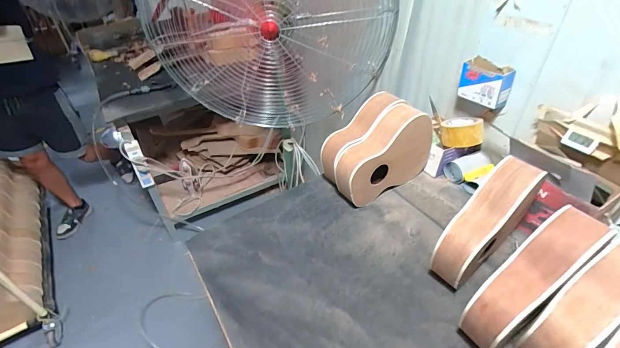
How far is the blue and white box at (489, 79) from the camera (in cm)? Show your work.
Edges: (460, 72), (510, 91)
True span ≈ 13.3 cm
Apparent span = √((510 - 460)² + (91 - 72)²) = 53 px
Focal length ≈ 330 px
Distance from the camera = focal length · true span / apparent span = 330 · 13.3 / 53 = 82.8 cm
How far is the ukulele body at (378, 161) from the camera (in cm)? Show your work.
Edges: (344, 196), (429, 118)
True span ≈ 29.1 cm
Apparent span = √((429 - 344)² + (196 - 118)²) = 115 px
Distance from the camera = focal length · true span / apparent span = 330 · 29.1 / 115 = 83.5 cm
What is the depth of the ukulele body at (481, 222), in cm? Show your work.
Edges: (531, 165), (439, 277)
True span ≈ 28.2 cm
Apparent span = √((531 - 439)² + (277 - 165)²) = 145 px
Distance from the camera = focal length · true span / apparent span = 330 · 28.2 / 145 = 64.2 cm
